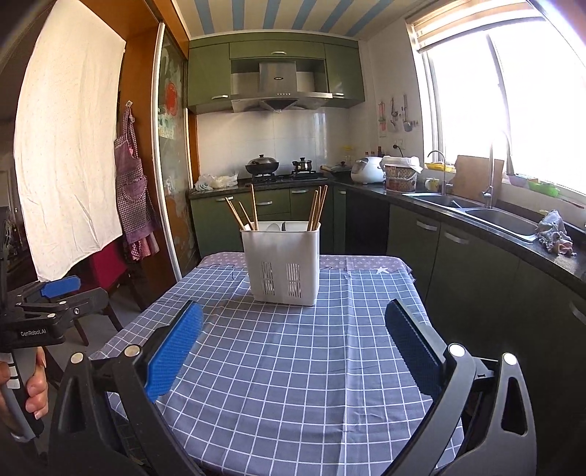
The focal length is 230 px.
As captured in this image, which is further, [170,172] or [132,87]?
[170,172]

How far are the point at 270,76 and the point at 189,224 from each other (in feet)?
5.257

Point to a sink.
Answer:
[502,219]

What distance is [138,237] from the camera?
1195 millimetres

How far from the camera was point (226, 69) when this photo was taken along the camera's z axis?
62.38 inches

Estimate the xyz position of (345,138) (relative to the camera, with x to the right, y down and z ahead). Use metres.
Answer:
(0.624, -1.183, 2.363)

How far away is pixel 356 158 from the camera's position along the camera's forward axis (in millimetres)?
2313

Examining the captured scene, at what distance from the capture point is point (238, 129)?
2139 millimetres

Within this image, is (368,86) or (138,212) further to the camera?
(368,86)

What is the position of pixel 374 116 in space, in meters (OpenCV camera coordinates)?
(0.826, -1.246, 1.887)

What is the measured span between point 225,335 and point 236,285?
0.179 metres

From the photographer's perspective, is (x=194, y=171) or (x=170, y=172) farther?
(x=194, y=171)

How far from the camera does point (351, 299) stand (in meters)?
0.442

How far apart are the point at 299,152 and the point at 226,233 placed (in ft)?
3.859

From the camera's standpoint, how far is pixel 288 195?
1.938 m

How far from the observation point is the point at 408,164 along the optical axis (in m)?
1.143

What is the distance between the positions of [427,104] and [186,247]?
2257 millimetres

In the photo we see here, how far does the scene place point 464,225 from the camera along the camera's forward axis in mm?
641
